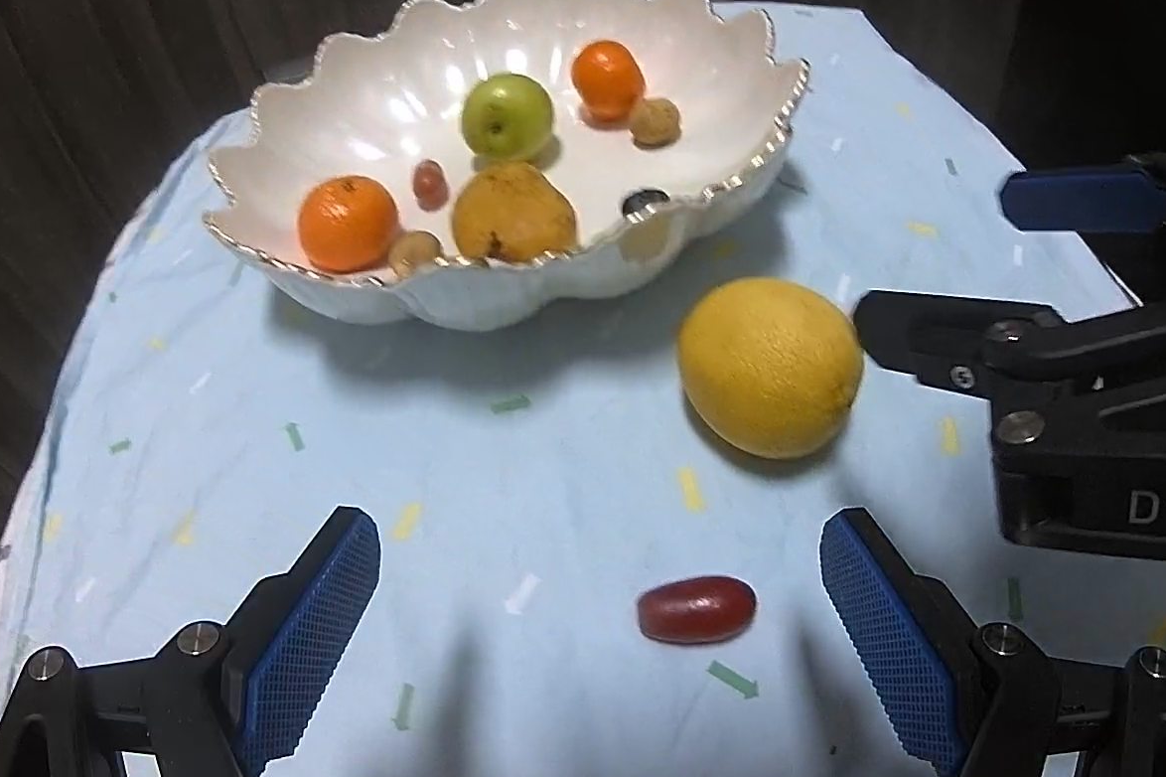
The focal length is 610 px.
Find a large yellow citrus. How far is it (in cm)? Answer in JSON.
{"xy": [773, 366], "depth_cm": 16.7}
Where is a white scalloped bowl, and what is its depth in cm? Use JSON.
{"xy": [367, 292], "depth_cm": 19.1}
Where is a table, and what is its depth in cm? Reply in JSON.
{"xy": [211, 468], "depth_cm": 21.2}
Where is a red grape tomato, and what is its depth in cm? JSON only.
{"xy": [696, 607], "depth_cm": 15.4}
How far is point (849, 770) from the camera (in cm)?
12.9
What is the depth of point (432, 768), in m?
0.14
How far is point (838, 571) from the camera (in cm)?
10.3
